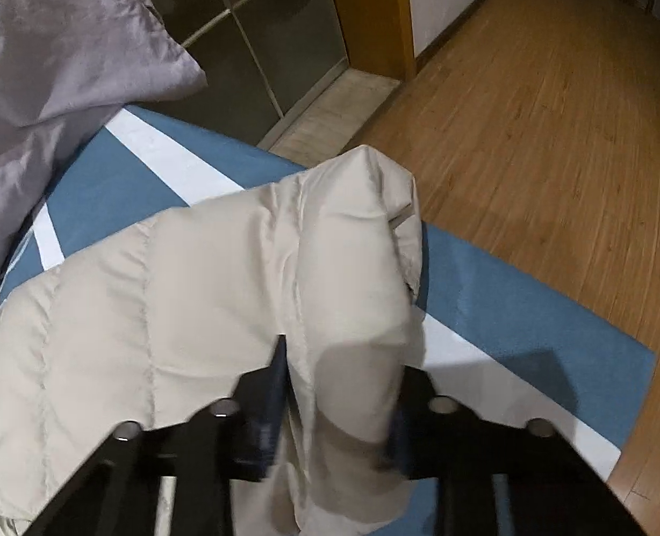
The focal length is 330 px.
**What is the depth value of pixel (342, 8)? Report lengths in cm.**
98.8 centimeters

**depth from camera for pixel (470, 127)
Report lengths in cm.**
98.8 centimeters

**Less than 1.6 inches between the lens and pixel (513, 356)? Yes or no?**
No

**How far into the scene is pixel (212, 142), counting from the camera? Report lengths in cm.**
18.8 centimeters

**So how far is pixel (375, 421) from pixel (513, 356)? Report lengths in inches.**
2.3 inches

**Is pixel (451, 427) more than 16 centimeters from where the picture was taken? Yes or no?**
No

